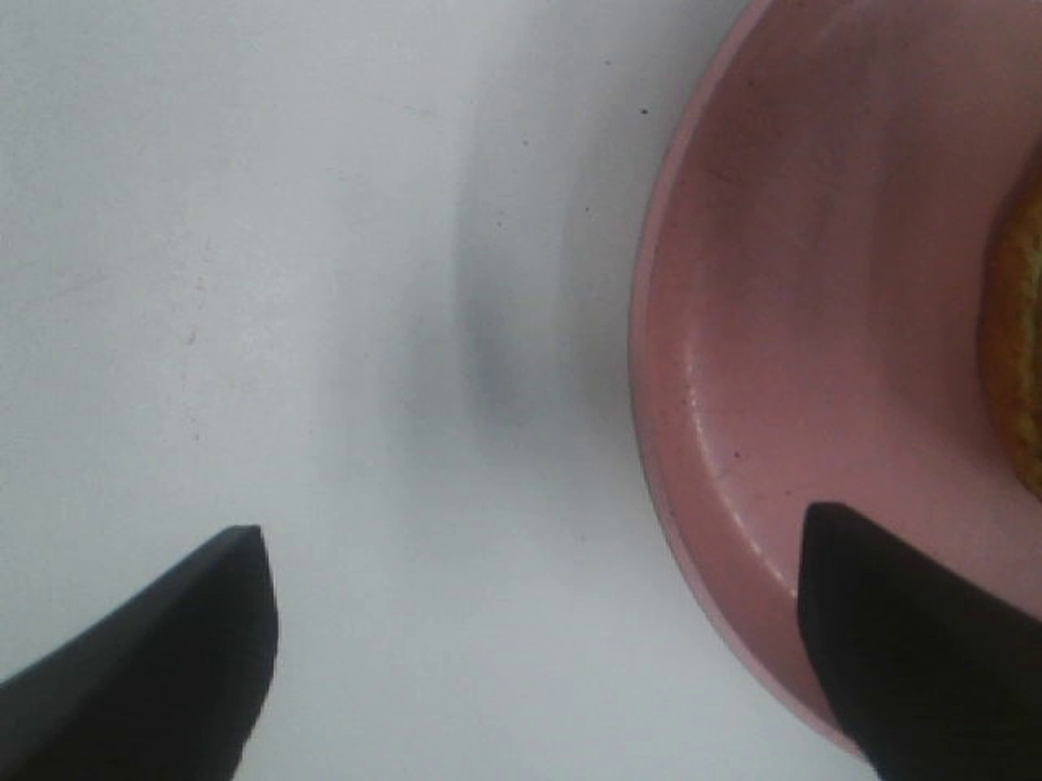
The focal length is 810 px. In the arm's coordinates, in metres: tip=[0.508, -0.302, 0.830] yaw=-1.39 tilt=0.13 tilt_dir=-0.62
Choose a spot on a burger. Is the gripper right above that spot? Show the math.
Burger: pixel (1021, 334)
Going straight down, the gripper lands at: (502, 433)
Error right in the picture ≈ 0.104 m
Error up in the picture ≈ 0.030 m
Picture right, in the arm's axes = (cos(yaw), sin(yaw)) = (cos(-1.39), sin(-1.39)) = (0.180, -0.984)
Picture up, in the arm's axes = (-sin(yaw), cos(yaw)) = (0.984, 0.180)
Move = error right * picture right + error up * picture up = 0.104 * (0.180, -0.984) + 0.030 * (0.984, 0.180) = (0.048, -0.097) m
New position = tip + move = (0.508, -0.302) + (0.048, -0.097) = (0.556, -0.399) m
Length of the move = sqrt(0.048^2 + (-0.097)^2) = 0.108 m
Lined up (within 0.02 m)? 0.108 >= 0.02, so no
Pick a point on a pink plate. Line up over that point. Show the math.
Pink plate: pixel (766, 375)
Going straight down, the gripper lands at: (502, 433)
Error right in the picture ≈ 0.061 m
Error up in the picture ≈ 0.015 m
Picture right, in the arm's axes = (cos(yaw), sin(yaw)) = (cos(-1.39), sin(-1.39)) = (0.180, -0.984)
Picture up, in the arm's axes = (-sin(yaw), cos(yaw)) = (0.984, 0.180)
Move = error right * picture right + error up * picture up = 0.061 * (0.180, -0.984) + 0.015 * (0.984, 0.180) = (0.026, -0.057) m
New position = tip + move = (0.508, -0.302) + (0.026, -0.057) = (0.534, -0.359) m
Length of the move = sqrt(0.026^2 + (-0.057)^2) = 0.063 m
Lined up before moving (within 0.02 m)? 0.063 >= 0.02, so no
